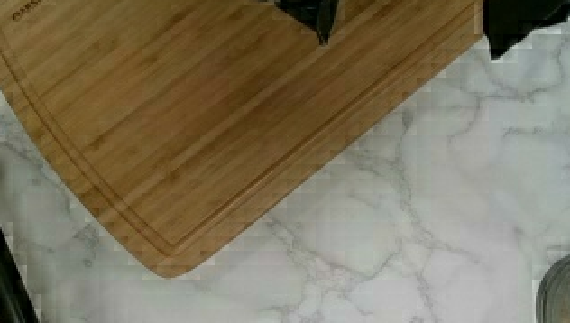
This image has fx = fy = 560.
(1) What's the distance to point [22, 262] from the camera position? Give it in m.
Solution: 0.462 m
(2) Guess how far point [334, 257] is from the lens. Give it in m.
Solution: 0.443 m
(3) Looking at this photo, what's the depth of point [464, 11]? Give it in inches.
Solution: 17.5 in
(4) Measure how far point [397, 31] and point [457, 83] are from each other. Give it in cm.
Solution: 6.6 cm
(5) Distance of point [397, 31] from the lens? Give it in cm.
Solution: 44.5 cm
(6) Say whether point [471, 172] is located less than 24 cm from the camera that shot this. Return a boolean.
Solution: false
